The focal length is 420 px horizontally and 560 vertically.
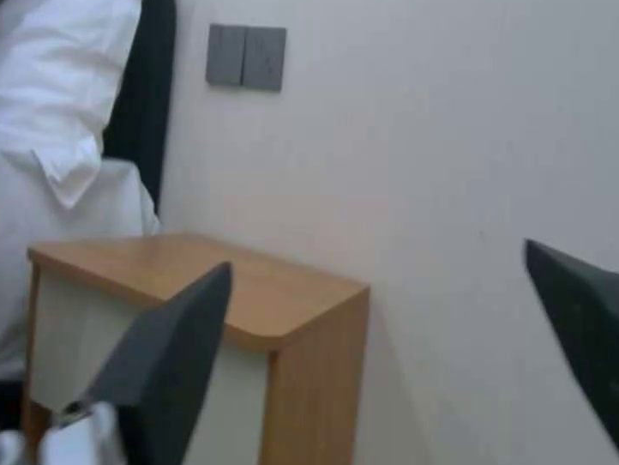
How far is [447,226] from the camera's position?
2.219 feet

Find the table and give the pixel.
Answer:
(193, 268)

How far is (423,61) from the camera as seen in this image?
2.255ft

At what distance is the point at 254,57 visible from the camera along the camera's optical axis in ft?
2.674

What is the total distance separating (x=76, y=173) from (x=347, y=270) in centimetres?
46.3

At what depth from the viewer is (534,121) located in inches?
24.41

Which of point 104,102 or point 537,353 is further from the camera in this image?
point 104,102

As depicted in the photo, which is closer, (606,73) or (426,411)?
(606,73)

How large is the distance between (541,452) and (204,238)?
0.663 meters

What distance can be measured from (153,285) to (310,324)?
0.631 ft

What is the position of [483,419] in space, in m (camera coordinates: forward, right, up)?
(0.660, 0.284, -0.230)

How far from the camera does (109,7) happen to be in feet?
2.581

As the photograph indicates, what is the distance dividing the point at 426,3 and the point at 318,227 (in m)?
0.345

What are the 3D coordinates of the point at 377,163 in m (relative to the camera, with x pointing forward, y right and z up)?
(0.724, 0.120, 0.090)

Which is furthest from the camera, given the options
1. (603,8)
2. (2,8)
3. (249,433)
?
(2,8)

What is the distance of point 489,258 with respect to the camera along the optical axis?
65.1cm

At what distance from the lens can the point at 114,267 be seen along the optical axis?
56.0 cm

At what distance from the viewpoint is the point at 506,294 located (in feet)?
2.105
